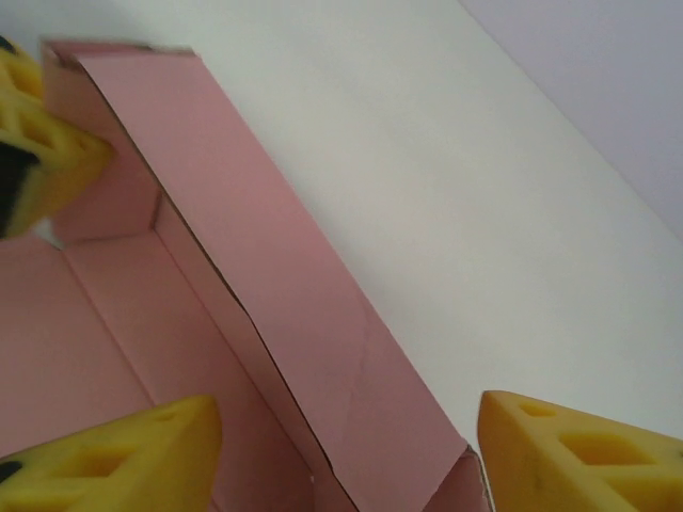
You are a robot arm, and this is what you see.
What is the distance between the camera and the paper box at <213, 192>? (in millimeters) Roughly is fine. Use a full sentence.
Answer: The z-distance from the camera to the paper box at <213, 192> is 111 millimeters.
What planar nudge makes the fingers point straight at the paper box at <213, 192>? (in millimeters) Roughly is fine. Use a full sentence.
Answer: To line the gripper up with the paper box at <213, 192>, it should move 36 millimeters to the left and 39 millimeters up.
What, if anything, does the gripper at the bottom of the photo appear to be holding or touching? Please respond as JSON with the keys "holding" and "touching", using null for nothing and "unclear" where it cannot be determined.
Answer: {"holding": null, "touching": "unclear"}
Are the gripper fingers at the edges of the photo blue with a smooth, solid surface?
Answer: No, they are yellow with hollow openings.
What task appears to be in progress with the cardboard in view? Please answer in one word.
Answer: Folding
